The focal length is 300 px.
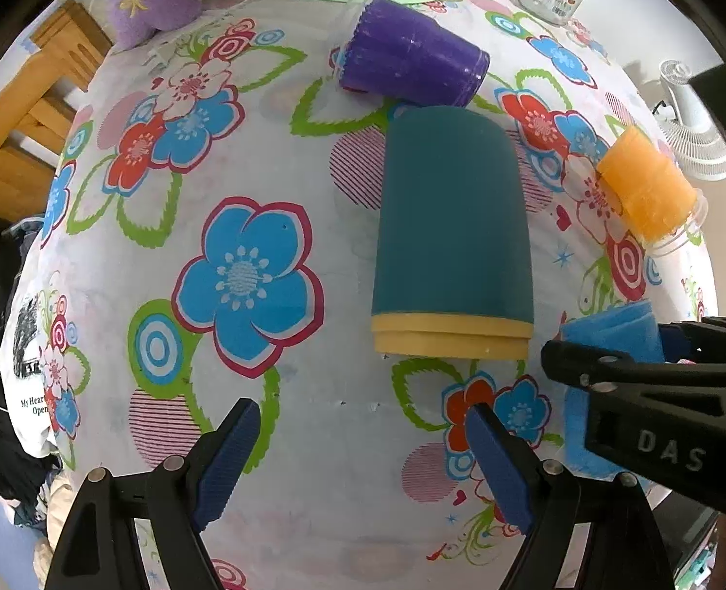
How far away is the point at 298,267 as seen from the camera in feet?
0.490

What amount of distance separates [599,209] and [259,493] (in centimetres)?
29.2

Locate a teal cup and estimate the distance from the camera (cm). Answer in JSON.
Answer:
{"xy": [449, 225], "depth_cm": 9.8}

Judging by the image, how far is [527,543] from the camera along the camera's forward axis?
0.132 ft

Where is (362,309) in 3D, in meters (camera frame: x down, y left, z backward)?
(0.007, 0.000, -0.147)

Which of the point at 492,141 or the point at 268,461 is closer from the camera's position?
the point at 492,141

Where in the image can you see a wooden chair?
(32, 133)

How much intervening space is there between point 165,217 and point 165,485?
0.156m

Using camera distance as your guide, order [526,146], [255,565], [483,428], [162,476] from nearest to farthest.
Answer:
[162,476] < [483,428] < [255,565] < [526,146]

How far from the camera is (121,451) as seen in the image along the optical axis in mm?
129

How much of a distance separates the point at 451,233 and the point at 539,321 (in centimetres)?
9.4

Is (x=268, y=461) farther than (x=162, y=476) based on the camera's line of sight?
Yes

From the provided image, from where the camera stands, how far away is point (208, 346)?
0.466 feet

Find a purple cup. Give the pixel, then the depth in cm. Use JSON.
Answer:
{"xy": [411, 70], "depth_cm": 12.3}

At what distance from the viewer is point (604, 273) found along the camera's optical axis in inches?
6.11

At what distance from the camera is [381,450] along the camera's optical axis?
138 millimetres

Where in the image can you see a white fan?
[698, 133]

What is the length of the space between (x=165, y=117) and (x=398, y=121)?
0.182 metres

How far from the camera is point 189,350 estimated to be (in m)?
0.141

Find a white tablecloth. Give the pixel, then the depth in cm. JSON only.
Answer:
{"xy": [308, 225], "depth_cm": 15.2}

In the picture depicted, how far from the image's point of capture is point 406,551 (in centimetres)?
12.8

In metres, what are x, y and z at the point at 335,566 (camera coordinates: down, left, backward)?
(0.165, 0.017, -0.125)
